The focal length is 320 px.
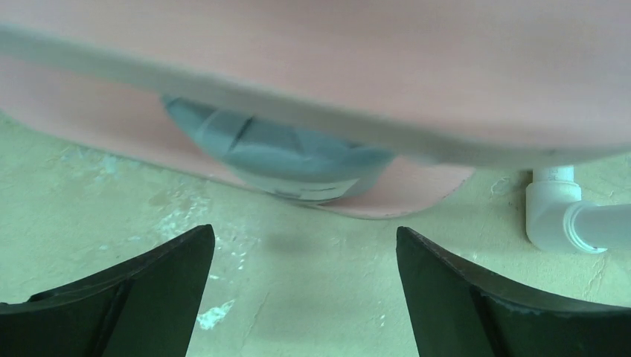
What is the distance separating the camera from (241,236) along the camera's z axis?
0.243 m

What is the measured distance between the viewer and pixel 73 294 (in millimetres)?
73

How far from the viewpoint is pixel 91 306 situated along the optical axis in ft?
0.223

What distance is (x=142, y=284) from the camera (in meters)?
0.087

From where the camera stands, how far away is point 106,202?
0.246 meters

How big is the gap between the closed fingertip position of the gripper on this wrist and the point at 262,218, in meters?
0.104

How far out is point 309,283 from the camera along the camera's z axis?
9.36 inches

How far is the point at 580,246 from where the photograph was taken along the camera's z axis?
0.197 meters

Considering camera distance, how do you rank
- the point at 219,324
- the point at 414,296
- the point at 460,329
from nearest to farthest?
the point at 460,329
the point at 414,296
the point at 219,324

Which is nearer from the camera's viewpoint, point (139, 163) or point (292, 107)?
point (292, 107)

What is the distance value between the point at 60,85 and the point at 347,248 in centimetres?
24.4

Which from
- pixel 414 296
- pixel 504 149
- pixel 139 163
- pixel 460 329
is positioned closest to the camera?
pixel 504 149

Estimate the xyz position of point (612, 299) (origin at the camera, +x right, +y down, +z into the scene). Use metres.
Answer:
(0.222, 0.090, 0.241)

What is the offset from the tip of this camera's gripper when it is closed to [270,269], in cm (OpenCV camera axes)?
(-2.9, 4.2, 9.1)

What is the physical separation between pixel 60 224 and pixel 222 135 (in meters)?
0.215

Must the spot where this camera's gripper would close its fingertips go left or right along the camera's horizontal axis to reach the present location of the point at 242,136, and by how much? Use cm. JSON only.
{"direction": "left", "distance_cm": 1.9}

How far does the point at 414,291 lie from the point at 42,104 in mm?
279

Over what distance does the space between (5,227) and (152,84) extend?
27.6cm

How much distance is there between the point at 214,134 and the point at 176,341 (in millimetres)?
72

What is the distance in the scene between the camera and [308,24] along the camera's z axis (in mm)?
61

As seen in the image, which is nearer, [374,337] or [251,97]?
[251,97]

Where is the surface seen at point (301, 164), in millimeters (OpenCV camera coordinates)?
(-6, -5, 113)

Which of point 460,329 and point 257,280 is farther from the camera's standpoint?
point 257,280

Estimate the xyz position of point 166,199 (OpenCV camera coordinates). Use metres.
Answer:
(-0.118, 0.015, 0.247)

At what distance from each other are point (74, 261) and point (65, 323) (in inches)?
8.78

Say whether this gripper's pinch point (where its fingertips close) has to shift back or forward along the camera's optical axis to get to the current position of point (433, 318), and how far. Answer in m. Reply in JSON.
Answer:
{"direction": "back", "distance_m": 0.048}

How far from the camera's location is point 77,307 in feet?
0.210
